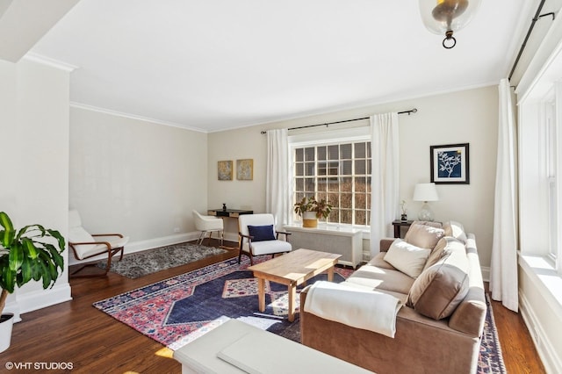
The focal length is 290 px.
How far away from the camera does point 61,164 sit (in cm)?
317

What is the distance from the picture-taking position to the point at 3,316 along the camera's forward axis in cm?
245

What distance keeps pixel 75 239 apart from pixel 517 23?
5490 millimetres

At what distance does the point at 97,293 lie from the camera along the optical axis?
3439mm

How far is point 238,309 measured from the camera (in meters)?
3.00

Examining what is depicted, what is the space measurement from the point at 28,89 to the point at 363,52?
11.2 feet

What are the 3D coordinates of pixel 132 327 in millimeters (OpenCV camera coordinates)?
(-1341, 1270, 2621)

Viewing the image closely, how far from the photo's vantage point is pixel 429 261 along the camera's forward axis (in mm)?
2467

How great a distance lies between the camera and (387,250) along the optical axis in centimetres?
358

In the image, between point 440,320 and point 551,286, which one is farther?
point 551,286

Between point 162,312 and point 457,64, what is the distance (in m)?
4.08

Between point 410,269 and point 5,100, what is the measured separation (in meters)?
4.16

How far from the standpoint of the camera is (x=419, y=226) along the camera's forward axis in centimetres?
335

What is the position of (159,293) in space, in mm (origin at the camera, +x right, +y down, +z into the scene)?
(-1427, 1252, 3414)

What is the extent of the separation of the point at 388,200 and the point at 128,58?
3.82 meters

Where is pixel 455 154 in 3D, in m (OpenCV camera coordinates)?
(2.38, -0.44, 3.97)

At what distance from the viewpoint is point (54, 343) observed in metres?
2.38

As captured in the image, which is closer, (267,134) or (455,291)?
(455,291)

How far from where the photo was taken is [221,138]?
6.71 meters

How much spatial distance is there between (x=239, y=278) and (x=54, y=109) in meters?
2.91

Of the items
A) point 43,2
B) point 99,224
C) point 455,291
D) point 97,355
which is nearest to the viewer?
point 455,291

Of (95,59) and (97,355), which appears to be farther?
(95,59)

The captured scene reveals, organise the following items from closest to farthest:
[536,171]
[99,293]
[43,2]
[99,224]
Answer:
1. [43,2]
2. [536,171]
3. [99,293]
4. [99,224]
